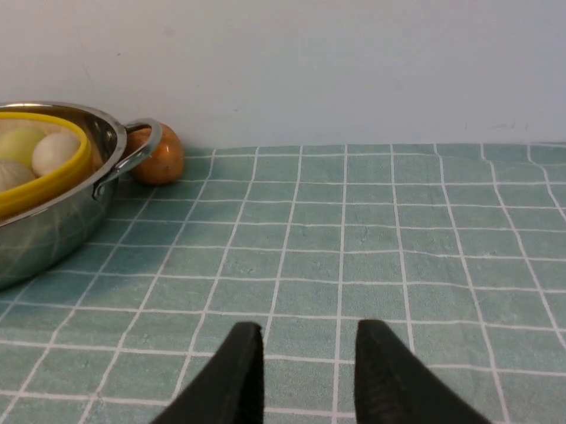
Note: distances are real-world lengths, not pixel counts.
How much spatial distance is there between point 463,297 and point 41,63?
1.604ft

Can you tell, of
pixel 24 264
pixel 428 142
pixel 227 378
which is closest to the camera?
pixel 227 378

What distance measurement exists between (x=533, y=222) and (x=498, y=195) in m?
0.048

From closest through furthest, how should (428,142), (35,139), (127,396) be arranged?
(127,396) < (35,139) < (428,142)

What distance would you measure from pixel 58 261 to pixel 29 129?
0.460ft

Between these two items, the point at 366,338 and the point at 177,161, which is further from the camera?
the point at 177,161

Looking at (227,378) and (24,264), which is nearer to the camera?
(227,378)

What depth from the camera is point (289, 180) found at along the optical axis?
0.538 meters

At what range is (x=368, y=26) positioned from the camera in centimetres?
51.2

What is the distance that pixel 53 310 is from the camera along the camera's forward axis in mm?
383

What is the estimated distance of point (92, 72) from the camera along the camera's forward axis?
0.579m

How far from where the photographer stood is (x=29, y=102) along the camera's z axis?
0.549 m

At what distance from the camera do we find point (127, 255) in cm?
43.9

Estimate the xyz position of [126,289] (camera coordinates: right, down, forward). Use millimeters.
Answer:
(-117, 58, 401)

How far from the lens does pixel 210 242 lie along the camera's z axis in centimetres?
45.2

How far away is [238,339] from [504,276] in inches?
12.85

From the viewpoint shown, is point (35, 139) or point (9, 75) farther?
point (9, 75)

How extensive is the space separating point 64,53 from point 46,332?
0.330 m

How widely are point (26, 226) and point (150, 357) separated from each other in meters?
0.127

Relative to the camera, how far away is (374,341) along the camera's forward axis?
102 millimetres

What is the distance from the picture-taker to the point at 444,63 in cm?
52.4

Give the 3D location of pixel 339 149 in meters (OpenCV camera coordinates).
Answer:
(0.061, -0.067, 0.578)

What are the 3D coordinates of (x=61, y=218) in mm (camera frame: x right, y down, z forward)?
(-161, 5, 392)
